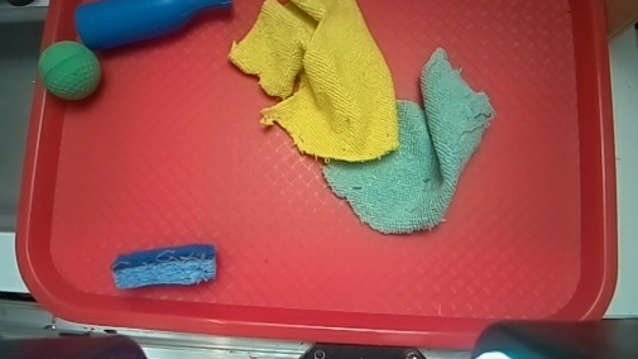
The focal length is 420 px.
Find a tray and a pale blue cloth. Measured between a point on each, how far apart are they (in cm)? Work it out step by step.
Tray: pixel (166, 181), depth ≈ 30.5 cm
Pale blue cloth: pixel (420, 162), depth ≈ 28.7 cm
Offset across the image ≈ 18.1 cm
Depth offset = 30.5 − 28.7 = 1.8 cm
Distance = √(offset across the image² + depth offset²) = √(18.1² + 1.8²) = 18.2 cm
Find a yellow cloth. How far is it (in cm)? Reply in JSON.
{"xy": [331, 61], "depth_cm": 27.9}
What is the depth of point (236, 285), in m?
0.296
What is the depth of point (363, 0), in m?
0.314
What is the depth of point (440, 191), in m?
0.286
